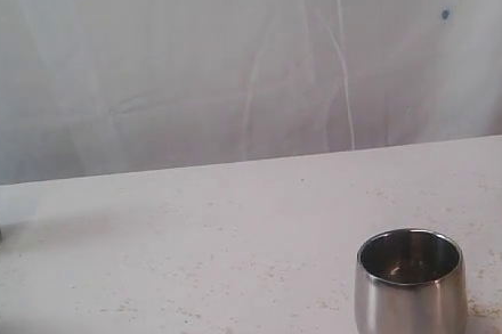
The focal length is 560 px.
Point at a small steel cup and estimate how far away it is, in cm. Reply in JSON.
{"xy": [410, 273], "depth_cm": 39.2}
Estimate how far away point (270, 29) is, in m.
0.716
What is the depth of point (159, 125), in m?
0.781
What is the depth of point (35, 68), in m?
0.733
